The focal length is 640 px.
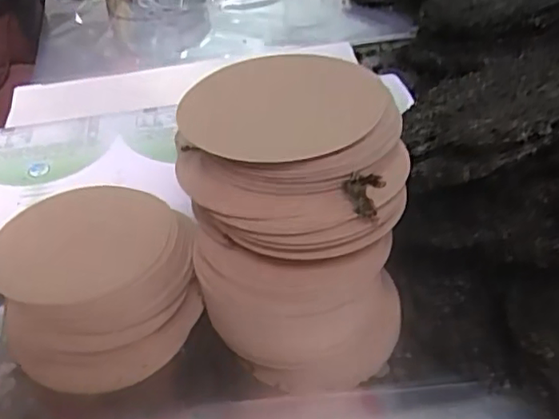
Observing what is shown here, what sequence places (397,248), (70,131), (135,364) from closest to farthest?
(135,364) → (397,248) → (70,131)

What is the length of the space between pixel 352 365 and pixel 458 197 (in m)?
0.148

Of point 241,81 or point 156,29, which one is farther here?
point 156,29

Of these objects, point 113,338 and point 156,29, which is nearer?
point 113,338

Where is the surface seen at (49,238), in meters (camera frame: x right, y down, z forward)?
(-0.181, 0.023, 0.498)

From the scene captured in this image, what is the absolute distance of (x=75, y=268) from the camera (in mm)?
472

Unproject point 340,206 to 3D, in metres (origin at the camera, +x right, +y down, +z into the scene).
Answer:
(0.039, -0.002, 0.408)

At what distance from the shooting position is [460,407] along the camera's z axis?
18.45 inches

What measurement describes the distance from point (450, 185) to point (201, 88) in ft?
0.648

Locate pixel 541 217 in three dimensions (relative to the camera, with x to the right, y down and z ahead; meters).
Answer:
(0.182, 0.006, 0.450)

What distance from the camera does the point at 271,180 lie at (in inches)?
15.69

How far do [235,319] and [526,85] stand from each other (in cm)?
29.8

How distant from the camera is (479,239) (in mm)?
473

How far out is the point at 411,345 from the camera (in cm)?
51.4

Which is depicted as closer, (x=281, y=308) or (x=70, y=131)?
(x=281, y=308)

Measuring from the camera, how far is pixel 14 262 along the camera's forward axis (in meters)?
0.476

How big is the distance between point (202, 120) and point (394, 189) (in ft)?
0.535

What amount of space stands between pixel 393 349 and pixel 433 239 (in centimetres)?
9.6

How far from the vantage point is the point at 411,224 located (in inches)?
19.54

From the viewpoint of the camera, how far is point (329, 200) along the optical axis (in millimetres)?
408

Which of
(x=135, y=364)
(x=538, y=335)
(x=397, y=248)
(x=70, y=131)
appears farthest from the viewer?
(x=70, y=131)

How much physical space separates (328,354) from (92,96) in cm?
60.0

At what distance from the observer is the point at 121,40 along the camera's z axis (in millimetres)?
1058
